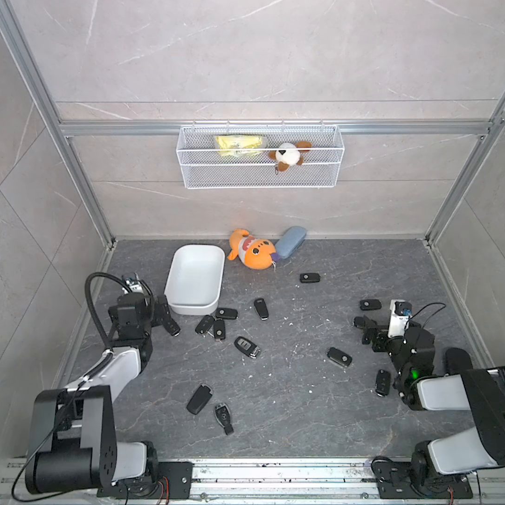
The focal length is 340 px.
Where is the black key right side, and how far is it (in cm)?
(369, 304), 104.5 cm
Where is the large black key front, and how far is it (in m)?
(200, 397), 0.867 m
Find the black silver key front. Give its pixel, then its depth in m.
(223, 414), 0.835 m
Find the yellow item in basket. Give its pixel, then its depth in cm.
(227, 145), 85.9 cm
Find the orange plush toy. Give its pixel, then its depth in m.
(253, 252), 1.074 m
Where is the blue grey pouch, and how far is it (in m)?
(292, 238), 1.195 m
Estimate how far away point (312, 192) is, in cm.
113.0
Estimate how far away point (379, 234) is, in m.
1.280
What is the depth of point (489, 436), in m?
0.467
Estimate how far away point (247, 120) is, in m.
0.926
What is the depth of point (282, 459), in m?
0.785
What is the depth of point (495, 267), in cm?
96.3
